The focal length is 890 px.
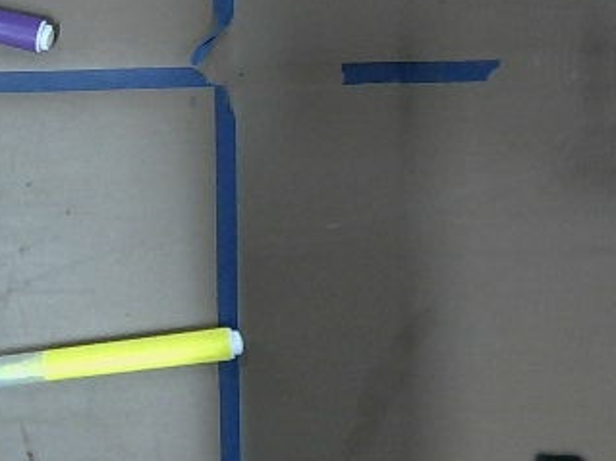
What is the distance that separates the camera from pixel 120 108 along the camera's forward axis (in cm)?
41.9

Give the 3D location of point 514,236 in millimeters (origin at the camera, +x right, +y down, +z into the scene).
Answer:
(100, 2, 454)

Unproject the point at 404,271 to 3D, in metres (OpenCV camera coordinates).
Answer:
(0.047, 0.019, 0.452)

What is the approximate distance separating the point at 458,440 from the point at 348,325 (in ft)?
0.273

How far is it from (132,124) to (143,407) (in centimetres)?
14.5

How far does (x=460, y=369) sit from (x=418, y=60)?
0.512ft

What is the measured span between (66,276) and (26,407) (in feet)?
0.237

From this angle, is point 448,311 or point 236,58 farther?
point 448,311

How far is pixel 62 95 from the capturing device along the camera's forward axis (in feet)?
1.360

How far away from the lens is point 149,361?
1.440ft

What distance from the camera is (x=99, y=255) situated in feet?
1.426

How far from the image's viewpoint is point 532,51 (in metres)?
0.433

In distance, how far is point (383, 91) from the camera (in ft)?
1.410

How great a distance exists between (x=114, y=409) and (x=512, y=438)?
0.201 meters

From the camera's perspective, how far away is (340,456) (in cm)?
47.3

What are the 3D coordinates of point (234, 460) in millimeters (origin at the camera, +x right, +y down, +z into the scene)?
(-38, 117, 467)

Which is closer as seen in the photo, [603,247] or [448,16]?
[448,16]

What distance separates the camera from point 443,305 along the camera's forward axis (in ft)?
1.505

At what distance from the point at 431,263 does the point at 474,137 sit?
0.065m

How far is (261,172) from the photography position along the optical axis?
433mm

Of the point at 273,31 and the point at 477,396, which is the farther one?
the point at 477,396
